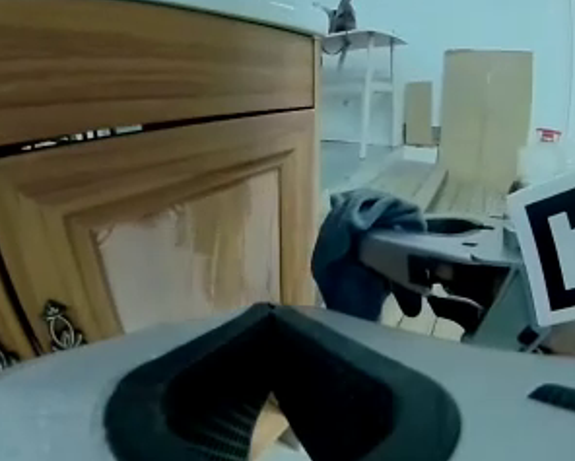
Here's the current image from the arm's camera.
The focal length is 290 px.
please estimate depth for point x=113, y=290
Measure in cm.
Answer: 17.1 centimeters.
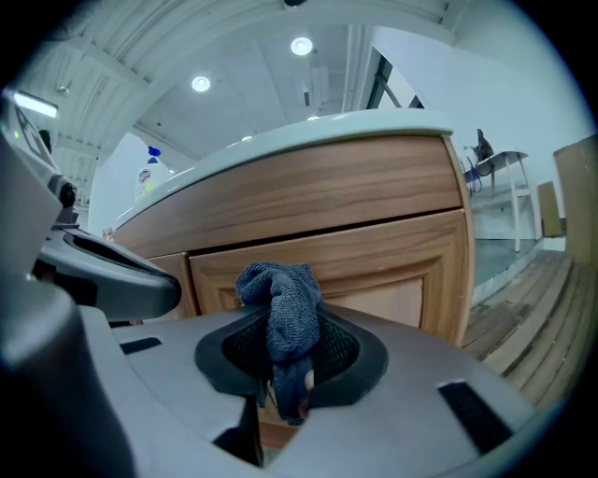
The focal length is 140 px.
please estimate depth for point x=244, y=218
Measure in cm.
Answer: 11.6 centimeters.
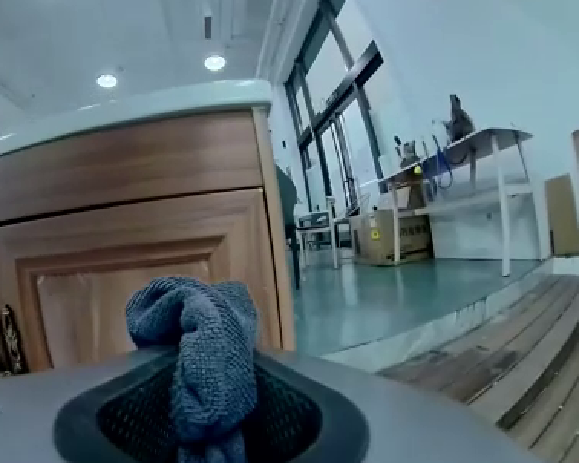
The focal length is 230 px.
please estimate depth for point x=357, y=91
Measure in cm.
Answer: 327.1 centimeters.
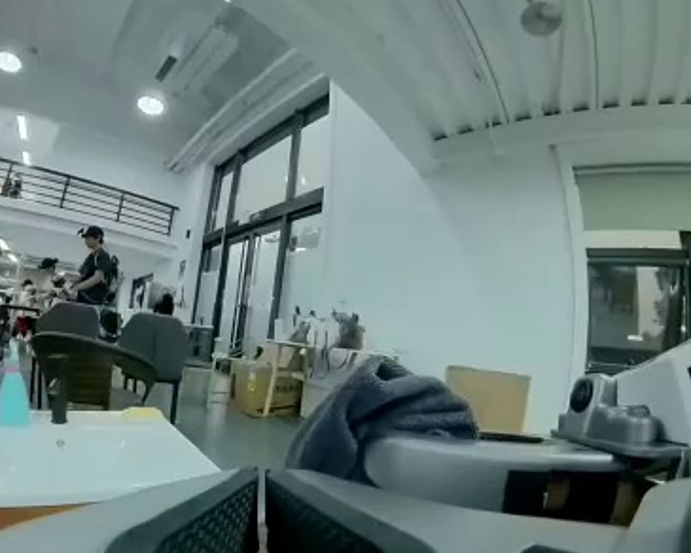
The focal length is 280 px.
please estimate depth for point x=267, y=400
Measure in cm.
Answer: 233.9 centimeters.
